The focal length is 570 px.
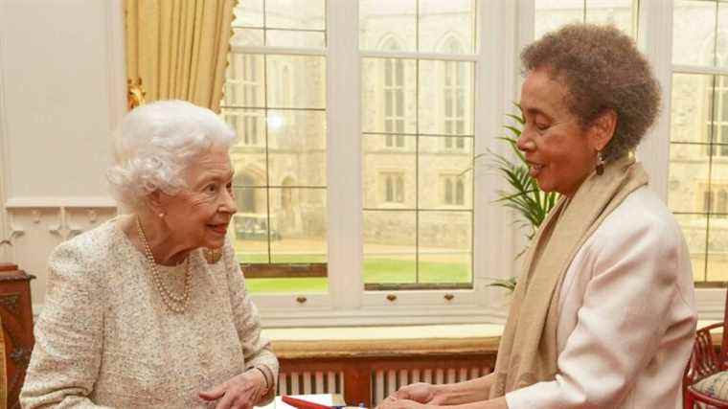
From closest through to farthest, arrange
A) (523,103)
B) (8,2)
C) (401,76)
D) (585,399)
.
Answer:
(585,399) < (523,103) < (8,2) < (401,76)

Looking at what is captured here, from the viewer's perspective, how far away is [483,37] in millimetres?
3504

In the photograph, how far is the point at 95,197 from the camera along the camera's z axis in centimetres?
308

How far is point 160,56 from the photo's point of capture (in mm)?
2947

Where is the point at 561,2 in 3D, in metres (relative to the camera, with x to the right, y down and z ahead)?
(1.24, -1.27, 3.60)

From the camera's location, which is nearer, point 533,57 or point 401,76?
point 533,57

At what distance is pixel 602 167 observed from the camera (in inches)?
48.5

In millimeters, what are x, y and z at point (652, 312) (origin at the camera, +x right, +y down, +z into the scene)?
(541, 203, 1075)

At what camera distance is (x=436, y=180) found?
363cm

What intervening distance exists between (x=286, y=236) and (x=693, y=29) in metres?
3.00

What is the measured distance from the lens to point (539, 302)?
1.23m

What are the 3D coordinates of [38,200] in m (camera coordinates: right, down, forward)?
(-1.72, -0.02, 3.04)

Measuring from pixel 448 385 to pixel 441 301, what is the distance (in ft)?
6.68

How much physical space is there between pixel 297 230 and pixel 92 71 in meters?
1.44

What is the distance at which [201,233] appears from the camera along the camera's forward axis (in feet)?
4.58

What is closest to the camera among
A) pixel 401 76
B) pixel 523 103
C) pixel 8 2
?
pixel 523 103

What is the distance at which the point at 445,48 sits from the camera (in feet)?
11.8

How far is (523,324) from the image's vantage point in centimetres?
128

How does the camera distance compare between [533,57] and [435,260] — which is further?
[435,260]

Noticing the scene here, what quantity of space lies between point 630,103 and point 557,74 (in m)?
0.16

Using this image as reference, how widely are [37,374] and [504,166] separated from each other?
9.12ft

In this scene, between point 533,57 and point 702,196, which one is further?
point 702,196

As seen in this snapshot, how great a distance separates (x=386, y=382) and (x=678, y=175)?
95.4 inches
